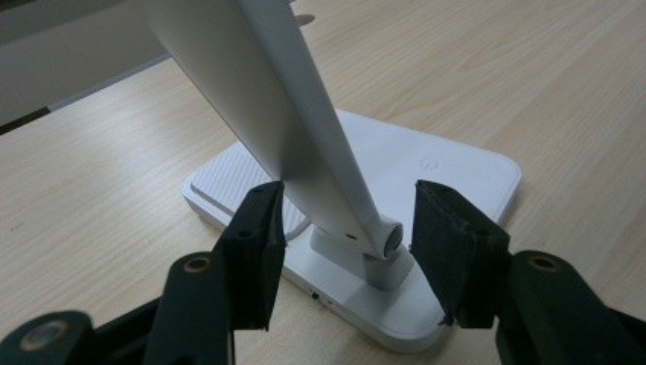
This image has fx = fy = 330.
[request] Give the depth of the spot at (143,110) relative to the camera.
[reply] About 13.5 inches from the camera.
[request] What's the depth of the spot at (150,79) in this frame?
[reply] Looks like 15.7 inches.
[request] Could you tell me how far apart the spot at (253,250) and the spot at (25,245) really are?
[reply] Roughly 9.7 inches.
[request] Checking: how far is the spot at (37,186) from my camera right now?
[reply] Depth: 10.9 inches.
